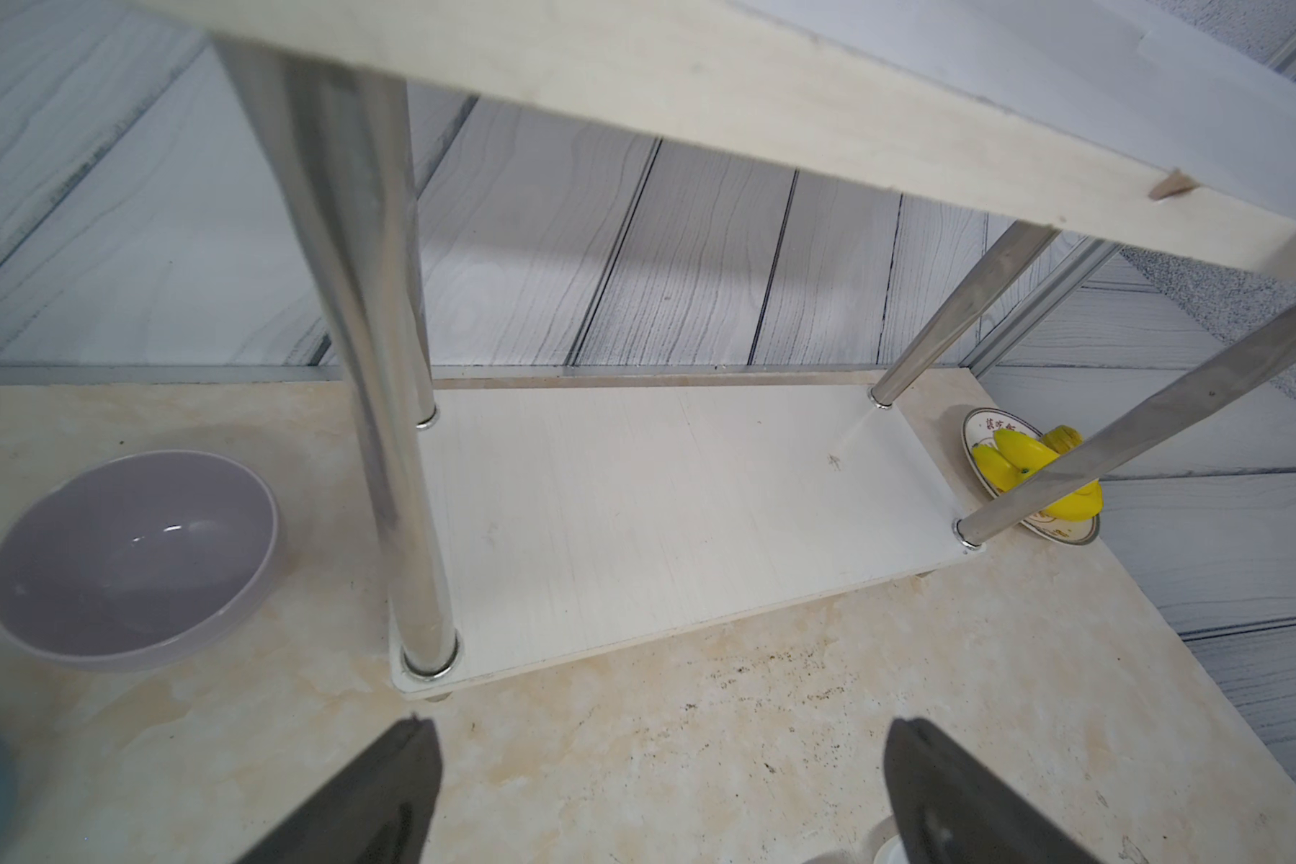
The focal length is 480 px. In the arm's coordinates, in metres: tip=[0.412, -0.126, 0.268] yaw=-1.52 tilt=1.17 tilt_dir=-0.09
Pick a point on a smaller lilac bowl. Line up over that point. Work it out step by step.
Smaller lilac bowl: pixel (129, 571)
Where the gripper would land: (516, 826)
Error right in the picture ≈ -0.237 m
Error up in the picture ≈ 0.106 m
Picture right, in the arm's axes = (cos(yaw), sin(yaw)) = (cos(-1.52), sin(-1.52)) = (0.051, -0.999)
Picture up, in the arm's axes = (-sin(yaw), cos(yaw)) = (0.999, 0.051)
Move = error right × picture right + error up × picture up = -0.237 × (0.051, -0.999) + 0.106 × (0.999, 0.051) = (0.094, 0.242) m
Target = tip + move = (0.412, -0.126) + (0.094, 0.242) = (0.506, 0.116) m
Length of the move = √(0.094² + 0.242²) = 0.260 m
Lined up to begin with (within 0.02 m)? 0.260 ≥ 0.02, so no
